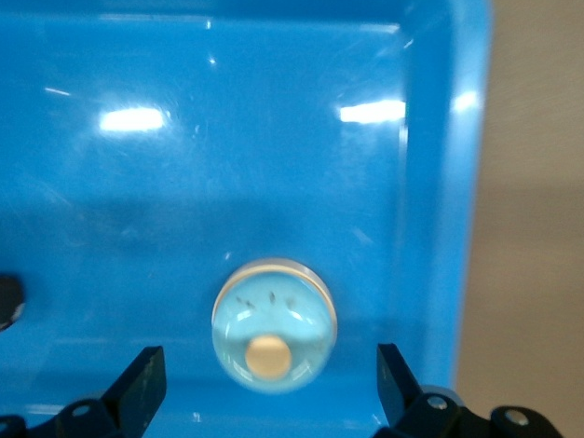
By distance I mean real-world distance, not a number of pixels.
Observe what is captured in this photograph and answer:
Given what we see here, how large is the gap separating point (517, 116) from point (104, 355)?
0.26 meters

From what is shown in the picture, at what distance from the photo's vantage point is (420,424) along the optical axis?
94mm

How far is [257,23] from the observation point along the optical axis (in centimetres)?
17.5

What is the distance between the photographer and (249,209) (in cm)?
19.1

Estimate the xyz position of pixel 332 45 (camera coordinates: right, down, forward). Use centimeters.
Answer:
(2.0, -8.5, 17.6)

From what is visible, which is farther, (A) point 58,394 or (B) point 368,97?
(A) point 58,394

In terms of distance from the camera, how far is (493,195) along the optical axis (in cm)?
18.9

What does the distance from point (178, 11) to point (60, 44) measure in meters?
0.06

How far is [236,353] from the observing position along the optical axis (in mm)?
167

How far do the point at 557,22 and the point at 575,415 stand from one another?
215mm

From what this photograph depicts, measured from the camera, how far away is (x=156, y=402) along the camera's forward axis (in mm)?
139

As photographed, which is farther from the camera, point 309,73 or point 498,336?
point 498,336

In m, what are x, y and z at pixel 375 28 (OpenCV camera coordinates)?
(0.040, -0.092, 0.173)

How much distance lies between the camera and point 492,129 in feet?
0.60

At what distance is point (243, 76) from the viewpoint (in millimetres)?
180

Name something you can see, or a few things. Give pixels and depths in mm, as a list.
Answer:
- light-blue bell (275, 325): 164 mm
- tray floor (228, 163): 188 mm

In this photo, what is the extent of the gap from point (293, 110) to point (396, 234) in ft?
0.27
